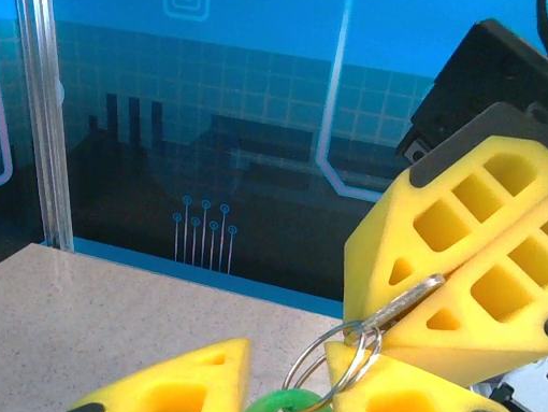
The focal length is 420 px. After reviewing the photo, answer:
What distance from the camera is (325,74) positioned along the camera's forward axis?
24.80 inches

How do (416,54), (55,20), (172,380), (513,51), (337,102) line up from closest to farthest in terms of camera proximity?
(172,380) < (513,51) < (416,54) < (337,102) < (55,20)

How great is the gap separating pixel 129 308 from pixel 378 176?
1.487 ft

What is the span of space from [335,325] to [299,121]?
34.1 cm

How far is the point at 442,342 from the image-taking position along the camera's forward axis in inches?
3.33

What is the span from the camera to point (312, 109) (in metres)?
0.65

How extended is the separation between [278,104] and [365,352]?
0.61 m

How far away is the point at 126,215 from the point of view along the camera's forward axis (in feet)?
2.69

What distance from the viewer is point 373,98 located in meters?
0.63

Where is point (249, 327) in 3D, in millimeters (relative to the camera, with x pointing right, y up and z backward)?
(-39, -194, -667)

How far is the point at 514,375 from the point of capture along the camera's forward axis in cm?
39.0

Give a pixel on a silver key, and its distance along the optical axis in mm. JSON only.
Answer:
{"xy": [403, 304], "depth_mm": 87}

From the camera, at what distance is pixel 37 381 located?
52.8 centimetres

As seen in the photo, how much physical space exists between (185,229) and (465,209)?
2.410 feet

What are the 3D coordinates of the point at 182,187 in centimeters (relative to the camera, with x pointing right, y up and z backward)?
(-16.7, 3.3, -76.4)

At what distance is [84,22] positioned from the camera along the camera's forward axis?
0.69 m

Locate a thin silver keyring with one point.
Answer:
(314, 351)

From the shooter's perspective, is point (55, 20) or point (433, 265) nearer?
point (433, 265)

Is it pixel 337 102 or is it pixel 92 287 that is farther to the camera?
pixel 92 287
